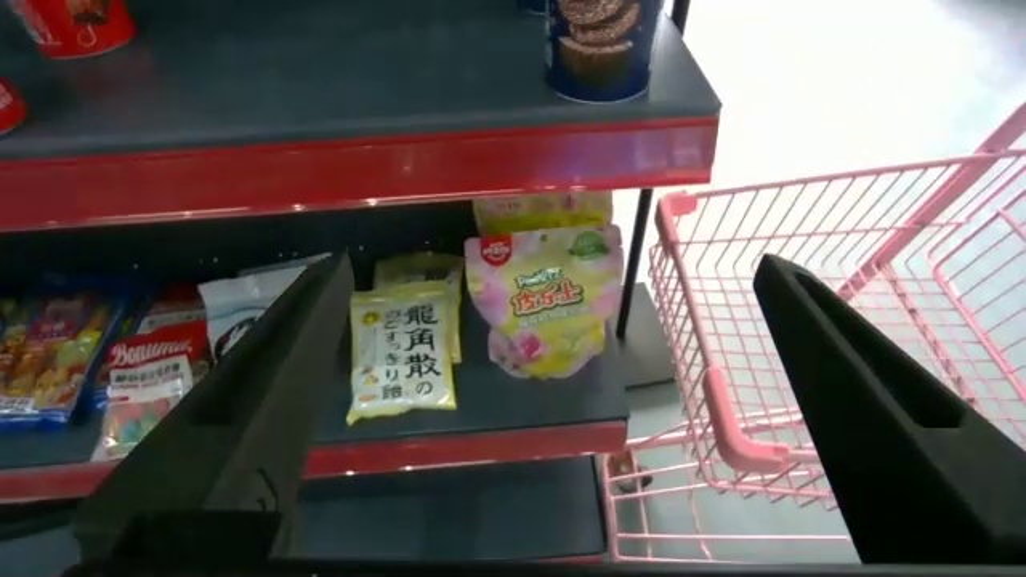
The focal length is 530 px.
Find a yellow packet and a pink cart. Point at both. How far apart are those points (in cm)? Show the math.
Yellow packet: at (401, 382), depth ≈ 65.8 cm
Pink cart: at (906, 233), depth ≈ 66.4 cm
Offset across the image ≈ 66.7 cm
Depth offset = 66.4 - 65.8 = 0.6 cm
Distance = √(offset across the image² + depth offset²) = √(66.7² + 0.6²) = 66.7 cm
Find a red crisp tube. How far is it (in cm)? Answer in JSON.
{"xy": [76, 29], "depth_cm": 36.5}
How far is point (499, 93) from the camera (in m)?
0.313
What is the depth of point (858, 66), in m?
1.849
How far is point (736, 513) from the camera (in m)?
1.066
